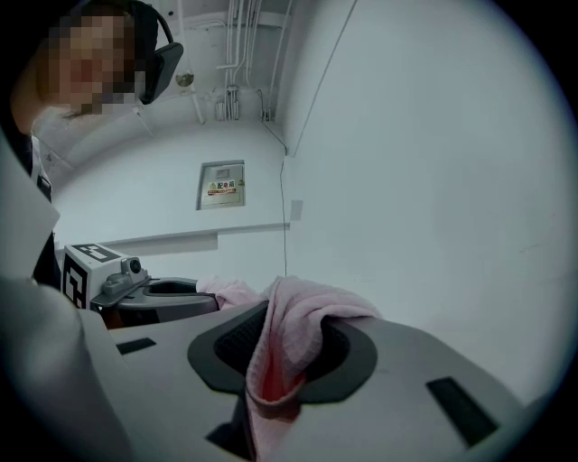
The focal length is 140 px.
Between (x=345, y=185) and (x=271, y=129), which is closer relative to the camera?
(x=345, y=185)

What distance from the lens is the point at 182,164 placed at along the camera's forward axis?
1.158 m

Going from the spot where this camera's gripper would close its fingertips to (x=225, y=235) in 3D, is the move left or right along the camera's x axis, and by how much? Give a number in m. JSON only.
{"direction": "left", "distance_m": 0.537}

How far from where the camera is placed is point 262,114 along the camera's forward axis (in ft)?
4.622

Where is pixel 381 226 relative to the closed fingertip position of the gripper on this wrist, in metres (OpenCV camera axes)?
(0.320, -0.070, 0.298)

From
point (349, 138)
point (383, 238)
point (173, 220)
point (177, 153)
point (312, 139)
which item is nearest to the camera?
point (383, 238)

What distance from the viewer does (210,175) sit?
1.210 m

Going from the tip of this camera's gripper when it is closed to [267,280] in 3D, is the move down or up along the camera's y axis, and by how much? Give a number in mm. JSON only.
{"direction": "down", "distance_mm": 353}

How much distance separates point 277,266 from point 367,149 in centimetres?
101.4

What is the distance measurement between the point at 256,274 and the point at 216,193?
83.9 cm

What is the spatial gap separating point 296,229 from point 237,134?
1316mm

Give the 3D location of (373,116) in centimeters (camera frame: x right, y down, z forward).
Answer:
(29.4, -39.8, 34.0)

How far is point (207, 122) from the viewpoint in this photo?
4.416 ft

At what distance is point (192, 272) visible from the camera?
1086 millimetres

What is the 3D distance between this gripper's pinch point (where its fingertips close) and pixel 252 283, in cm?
107.4

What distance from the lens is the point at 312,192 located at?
0.920 meters

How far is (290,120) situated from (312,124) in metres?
0.587

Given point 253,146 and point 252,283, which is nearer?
point 252,283

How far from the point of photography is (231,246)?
3.632 ft

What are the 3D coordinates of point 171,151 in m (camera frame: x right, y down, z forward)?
(-1.383, -0.957, 1.171)

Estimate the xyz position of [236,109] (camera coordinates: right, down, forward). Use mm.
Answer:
(-644, -1519, 1290)

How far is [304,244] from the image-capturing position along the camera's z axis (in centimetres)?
109.2

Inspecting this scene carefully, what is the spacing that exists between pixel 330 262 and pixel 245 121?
1.914 meters

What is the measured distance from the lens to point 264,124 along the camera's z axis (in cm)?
146.0

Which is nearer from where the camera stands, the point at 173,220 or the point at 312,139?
the point at 312,139

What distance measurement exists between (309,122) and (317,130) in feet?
0.582

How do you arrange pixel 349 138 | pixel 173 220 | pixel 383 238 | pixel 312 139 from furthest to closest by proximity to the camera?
pixel 173 220, pixel 312 139, pixel 349 138, pixel 383 238
